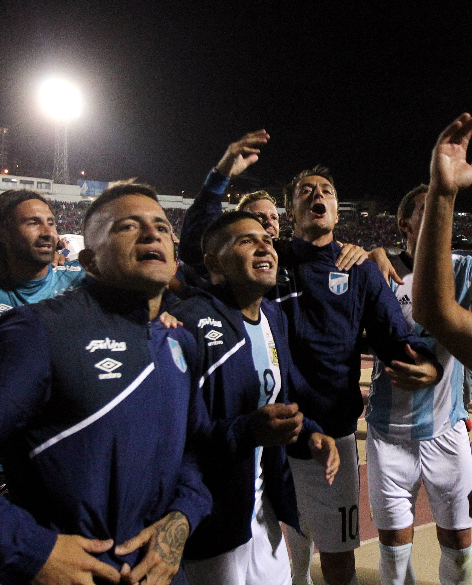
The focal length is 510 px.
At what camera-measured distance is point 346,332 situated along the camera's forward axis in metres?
2.78

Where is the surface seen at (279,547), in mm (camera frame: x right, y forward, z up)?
(187, 2196, -1101)

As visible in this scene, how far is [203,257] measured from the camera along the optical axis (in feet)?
9.58

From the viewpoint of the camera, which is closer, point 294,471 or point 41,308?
point 41,308

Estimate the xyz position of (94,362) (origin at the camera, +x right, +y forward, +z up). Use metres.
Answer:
(-0.37, 1.32, -0.18)

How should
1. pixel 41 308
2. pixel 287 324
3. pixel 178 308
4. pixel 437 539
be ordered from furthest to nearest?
pixel 437 539 > pixel 287 324 > pixel 178 308 > pixel 41 308

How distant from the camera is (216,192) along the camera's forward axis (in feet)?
9.65

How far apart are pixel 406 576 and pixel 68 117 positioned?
37798 millimetres

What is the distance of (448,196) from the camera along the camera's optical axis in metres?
1.51

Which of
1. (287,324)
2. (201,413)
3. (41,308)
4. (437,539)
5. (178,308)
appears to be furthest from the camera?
(437,539)

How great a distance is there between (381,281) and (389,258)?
0.51 metres

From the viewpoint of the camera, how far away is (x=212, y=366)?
206cm

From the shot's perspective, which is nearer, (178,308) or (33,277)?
(178,308)

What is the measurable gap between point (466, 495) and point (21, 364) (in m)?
2.62

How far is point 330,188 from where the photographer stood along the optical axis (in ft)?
9.84

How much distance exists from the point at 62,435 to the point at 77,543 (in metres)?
0.25

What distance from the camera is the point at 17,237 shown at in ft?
9.80

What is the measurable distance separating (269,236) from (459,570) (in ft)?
6.61

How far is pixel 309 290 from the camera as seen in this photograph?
9.31 feet

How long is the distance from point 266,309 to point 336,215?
85 centimetres

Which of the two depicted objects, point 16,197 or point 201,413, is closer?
point 201,413

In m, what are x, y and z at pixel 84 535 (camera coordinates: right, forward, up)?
(-0.38, 1.26, -0.61)

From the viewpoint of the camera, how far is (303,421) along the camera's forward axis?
216 centimetres
